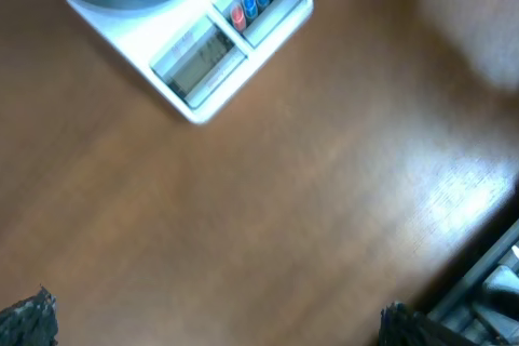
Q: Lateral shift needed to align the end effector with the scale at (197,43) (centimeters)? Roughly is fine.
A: 2 to the left
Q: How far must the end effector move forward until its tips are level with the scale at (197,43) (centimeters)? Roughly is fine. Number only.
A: 25
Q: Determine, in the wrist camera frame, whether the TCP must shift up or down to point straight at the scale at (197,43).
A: up
